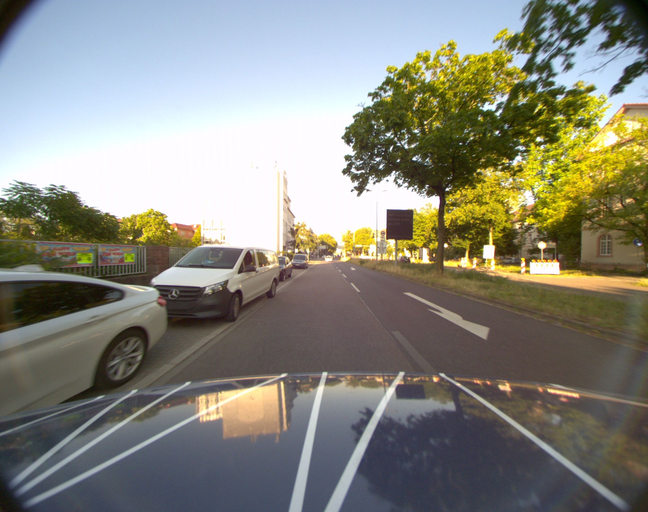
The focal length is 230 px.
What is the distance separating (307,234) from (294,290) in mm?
53837

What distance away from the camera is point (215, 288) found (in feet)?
16.1

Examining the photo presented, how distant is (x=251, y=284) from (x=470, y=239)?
47973 millimetres

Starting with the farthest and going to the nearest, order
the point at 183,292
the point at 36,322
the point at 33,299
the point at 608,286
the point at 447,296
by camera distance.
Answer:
1. the point at 608,286
2. the point at 447,296
3. the point at 183,292
4. the point at 36,322
5. the point at 33,299

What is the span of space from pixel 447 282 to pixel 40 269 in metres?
13.4

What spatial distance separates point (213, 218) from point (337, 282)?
5937cm

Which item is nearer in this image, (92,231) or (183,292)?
(183,292)

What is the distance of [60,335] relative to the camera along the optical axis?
2.17 m

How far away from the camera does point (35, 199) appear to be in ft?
42.7

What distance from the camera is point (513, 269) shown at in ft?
82.1

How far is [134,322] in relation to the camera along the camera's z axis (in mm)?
2963

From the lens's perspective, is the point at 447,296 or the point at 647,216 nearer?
the point at 447,296

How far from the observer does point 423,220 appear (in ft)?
188

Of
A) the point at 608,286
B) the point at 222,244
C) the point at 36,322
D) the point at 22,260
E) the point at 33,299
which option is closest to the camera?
the point at 33,299

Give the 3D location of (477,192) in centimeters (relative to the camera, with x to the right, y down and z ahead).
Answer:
(1948, -846, 2918)

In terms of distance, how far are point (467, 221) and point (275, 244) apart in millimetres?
38728

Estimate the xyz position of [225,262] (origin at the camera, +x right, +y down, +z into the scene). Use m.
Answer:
(-2.97, 0.13, 6.78)

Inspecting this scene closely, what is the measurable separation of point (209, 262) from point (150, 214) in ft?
219

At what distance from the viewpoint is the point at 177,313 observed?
14.5 ft

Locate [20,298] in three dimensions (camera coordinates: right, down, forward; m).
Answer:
(-2.73, 0.35, 2.04)

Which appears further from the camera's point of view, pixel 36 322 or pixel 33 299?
pixel 36 322

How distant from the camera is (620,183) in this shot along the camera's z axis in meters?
15.9

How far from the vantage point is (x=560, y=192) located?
64.5 ft
